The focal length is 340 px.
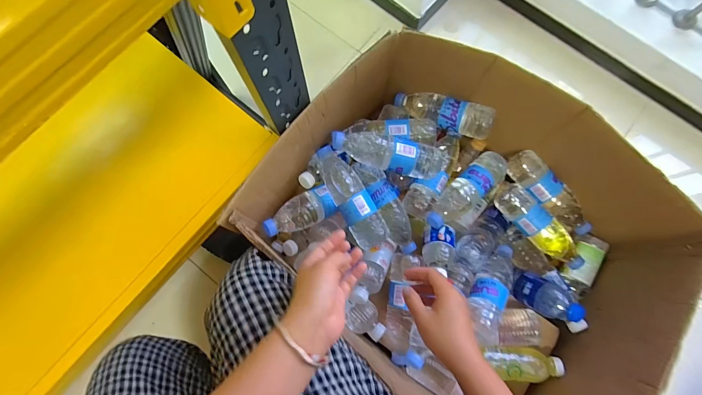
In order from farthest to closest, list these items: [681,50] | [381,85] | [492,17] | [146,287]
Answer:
[492,17] → [681,50] → [381,85] → [146,287]

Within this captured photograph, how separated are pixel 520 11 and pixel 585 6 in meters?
0.185

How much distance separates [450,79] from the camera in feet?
2.180

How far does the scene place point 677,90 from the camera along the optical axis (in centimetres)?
99.7

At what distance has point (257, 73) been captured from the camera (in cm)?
40.1

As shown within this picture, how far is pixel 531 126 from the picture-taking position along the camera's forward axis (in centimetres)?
66.6

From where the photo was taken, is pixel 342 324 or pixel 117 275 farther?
pixel 117 275

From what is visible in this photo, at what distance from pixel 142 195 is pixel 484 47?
1206mm

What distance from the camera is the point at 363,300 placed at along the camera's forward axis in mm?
636

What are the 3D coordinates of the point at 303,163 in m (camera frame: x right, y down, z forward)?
(-0.095, -0.069, 0.677)

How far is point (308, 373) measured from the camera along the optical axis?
0.310 metres

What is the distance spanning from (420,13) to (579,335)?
3.106ft

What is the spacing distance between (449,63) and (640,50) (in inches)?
30.09

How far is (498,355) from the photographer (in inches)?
24.48

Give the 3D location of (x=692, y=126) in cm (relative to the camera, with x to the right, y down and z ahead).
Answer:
(106.5, -22.1, 105.1)

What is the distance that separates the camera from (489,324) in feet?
1.913

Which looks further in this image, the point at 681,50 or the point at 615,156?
the point at 681,50

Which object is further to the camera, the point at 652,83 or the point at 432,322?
the point at 652,83

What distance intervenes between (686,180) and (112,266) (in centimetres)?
177.3

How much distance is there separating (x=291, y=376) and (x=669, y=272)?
2.018 ft

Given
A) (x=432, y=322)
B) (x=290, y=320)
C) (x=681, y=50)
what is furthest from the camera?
(x=681, y=50)

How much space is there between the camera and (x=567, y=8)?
104.1 cm

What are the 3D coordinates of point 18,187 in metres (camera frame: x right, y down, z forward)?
(-0.504, -0.015, 0.511)
